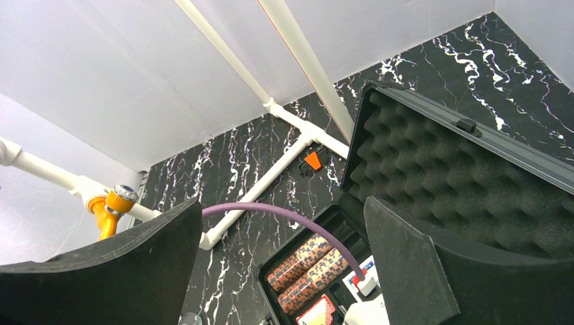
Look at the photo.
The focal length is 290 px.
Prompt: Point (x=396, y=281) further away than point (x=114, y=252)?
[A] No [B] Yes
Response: B

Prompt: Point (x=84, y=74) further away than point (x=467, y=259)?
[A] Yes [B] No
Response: A

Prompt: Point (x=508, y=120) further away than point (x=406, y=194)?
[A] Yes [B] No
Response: A

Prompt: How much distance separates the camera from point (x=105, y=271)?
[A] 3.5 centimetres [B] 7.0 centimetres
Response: B

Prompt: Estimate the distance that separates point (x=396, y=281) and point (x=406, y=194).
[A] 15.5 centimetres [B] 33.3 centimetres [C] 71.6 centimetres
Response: B

